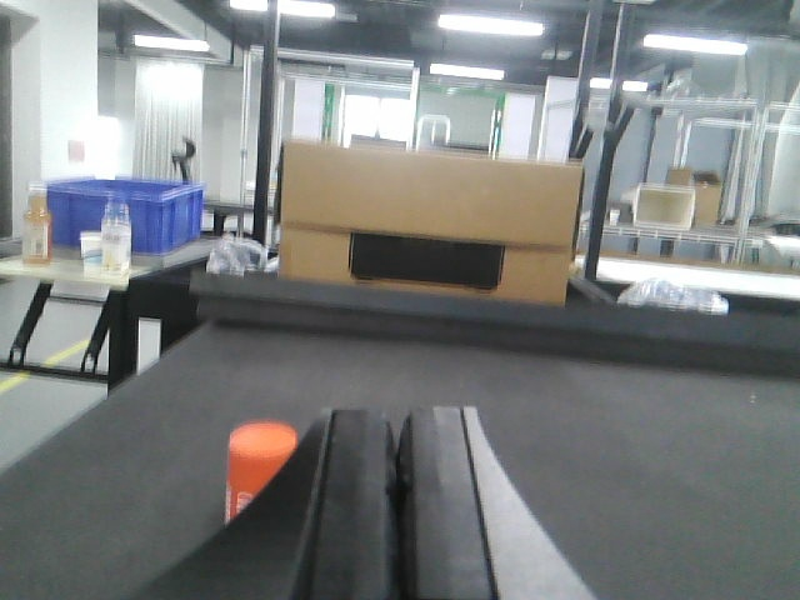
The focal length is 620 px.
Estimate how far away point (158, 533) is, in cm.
43.1
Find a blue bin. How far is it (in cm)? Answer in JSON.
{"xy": [165, 209], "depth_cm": 156.7}
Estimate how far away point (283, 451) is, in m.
0.402
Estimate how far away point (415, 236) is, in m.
0.946
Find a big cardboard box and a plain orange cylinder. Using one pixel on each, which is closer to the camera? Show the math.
Big cardboard box: at (395, 219), depth ≈ 93.6 cm
Plain orange cylinder: at (263, 446), depth ≈ 40.0 cm
Comparison: 40.0 < 93.6
Answer: plain orange cylinder
